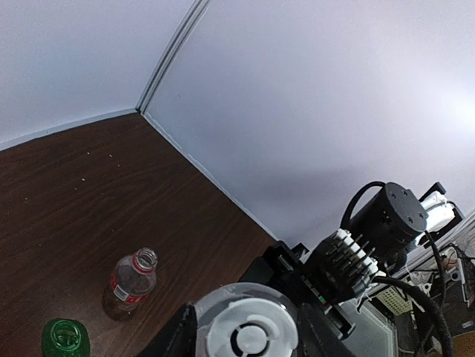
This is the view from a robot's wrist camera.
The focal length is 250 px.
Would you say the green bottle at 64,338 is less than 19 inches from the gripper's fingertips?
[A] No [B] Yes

B

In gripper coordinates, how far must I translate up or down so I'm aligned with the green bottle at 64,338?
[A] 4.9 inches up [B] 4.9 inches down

B

